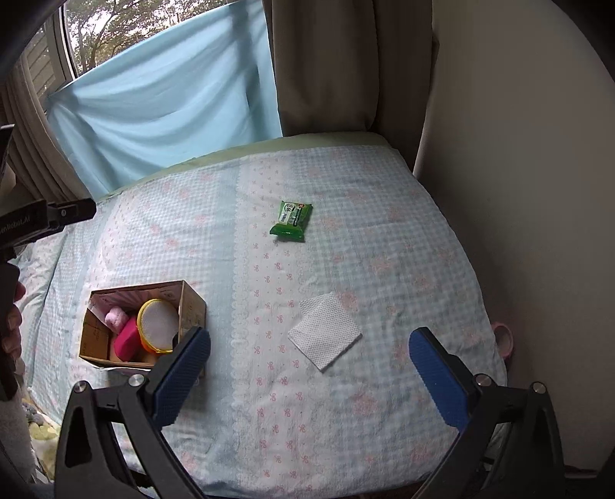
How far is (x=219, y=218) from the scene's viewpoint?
60.0 cm

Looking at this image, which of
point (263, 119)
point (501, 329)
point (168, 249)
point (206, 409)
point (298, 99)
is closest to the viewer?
point (206, 409)

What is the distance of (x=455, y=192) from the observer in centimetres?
67.0

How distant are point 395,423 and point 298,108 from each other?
37.88 inches

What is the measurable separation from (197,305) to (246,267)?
0.14 meters

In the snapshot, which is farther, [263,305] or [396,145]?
[396,145]

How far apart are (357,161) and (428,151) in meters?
0.36

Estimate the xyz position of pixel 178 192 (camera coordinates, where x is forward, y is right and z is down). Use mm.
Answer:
(690, -439, -235)

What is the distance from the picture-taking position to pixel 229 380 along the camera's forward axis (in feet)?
1.25

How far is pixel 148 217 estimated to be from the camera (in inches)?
25.49

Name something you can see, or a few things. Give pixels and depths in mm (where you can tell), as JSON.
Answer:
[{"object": "yellow-rimmed mesh pouch", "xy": [158, 324]}, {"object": "green wipes packet", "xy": [291, 220], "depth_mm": 530}, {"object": "folded white cloth", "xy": [326, 331], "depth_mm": 418}, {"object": "light blue sheet", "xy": [161, 111], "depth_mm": 759}, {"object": "wall", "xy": [518, 191]}, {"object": "curtain", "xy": [327, 65], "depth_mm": 582}]

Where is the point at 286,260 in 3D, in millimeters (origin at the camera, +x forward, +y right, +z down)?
(514, -45, -1)

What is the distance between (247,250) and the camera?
0.54 m

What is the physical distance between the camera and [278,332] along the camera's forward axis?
429mm

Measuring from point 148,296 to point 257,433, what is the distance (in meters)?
0.35

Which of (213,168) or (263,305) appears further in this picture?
(213,168)

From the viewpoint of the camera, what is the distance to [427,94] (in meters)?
0.62

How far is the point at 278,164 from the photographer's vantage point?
69.9 cm
